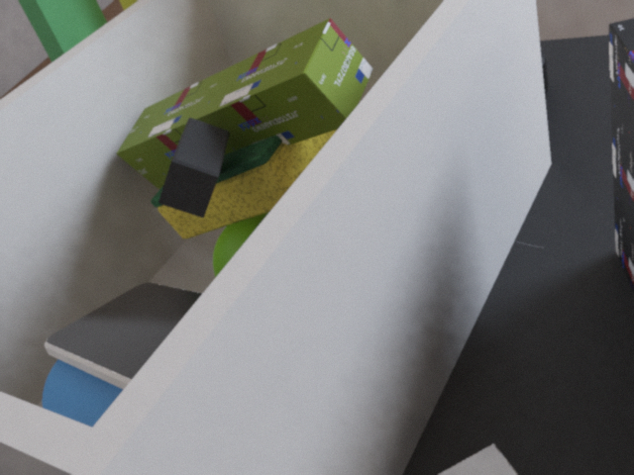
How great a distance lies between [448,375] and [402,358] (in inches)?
2.54

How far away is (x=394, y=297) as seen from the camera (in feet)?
1.07

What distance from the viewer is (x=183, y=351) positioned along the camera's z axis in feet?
0.71

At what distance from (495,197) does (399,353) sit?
13.5 centimetres

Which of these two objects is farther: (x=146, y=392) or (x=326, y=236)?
(x=326, y=236)

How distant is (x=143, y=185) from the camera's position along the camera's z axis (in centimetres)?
52.0

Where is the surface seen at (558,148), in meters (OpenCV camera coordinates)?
(0.177, -0.065, 0.527)

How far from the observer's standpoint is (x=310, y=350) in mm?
270

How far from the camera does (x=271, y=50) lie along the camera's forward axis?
1.346 feet

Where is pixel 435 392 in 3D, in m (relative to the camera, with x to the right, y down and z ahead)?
(0.063, 0.082, 0.381)

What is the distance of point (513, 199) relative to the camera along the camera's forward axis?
0.45 m

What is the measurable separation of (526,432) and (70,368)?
237mm

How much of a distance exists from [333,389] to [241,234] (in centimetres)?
17.2

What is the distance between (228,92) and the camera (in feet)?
1.36

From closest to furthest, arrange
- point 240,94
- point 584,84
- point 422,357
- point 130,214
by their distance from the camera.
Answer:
point 422,357 → point 240,94 → point 130,214 → point 584,84

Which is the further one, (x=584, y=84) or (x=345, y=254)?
(x=584, y=84)

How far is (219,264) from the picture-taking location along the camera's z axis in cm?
44.5
